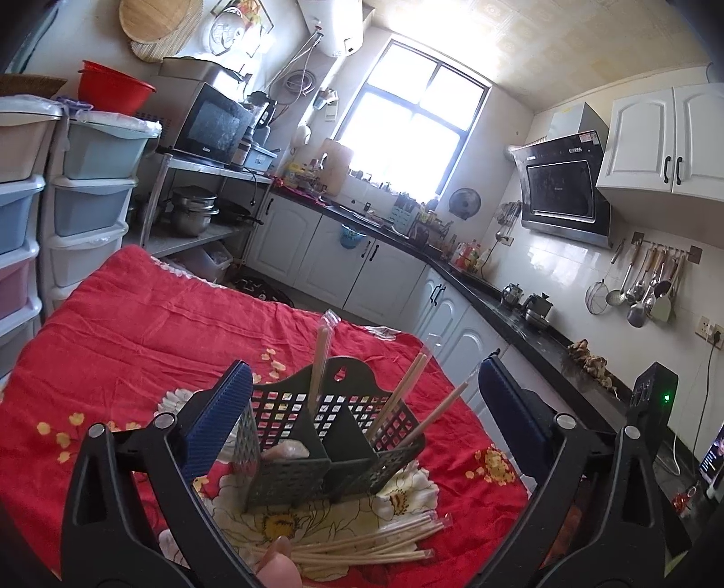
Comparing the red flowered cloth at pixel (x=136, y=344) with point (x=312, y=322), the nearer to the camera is the red flowered cloth at pixel (x=136, y=344).
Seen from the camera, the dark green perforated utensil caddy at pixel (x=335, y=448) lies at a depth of 25.9 centimeters.
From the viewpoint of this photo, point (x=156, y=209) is 95.8 centimeters away.
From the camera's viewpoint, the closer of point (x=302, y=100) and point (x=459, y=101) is point (x=302, y=100).
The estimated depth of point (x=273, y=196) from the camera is 181.7 centimeters.
